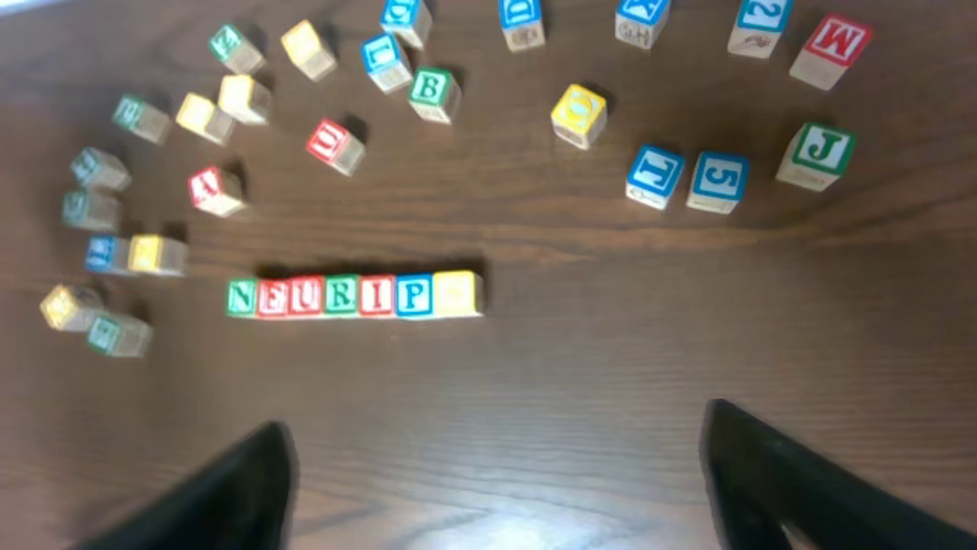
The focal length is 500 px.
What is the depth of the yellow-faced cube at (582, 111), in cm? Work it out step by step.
Actual size ≈ 3.7 cm
Endpoints: (567, 139), (593, 92)
Apparent size = √((593 - 567)² + (139 - 92)²) = 54 px
Depth = focal length · actual size / apparent size = 500 · 3.7 / 54 = 34.3 cm
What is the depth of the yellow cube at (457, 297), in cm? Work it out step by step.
Actual size ≈ 3.3 cm
Endpoints: (457, 271), (457, 317)
Apparent size = 317 - 271 = 46 px
Depth = focal length · actual size / apparent size = 500 · 3.3 / 46 = 35.9 cm
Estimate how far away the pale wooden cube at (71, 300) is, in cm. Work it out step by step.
Actual size ≈ 4.3 cm
Endpoints: (71, 284), (71, 330)
Apparent size = 330 - 284 = 46 px
Depth = focal length · actual size / apparent size = 500 · 4.3 / 46 = 46.7 cm
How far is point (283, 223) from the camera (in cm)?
44.0
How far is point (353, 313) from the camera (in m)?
0.37
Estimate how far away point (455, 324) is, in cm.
38.4
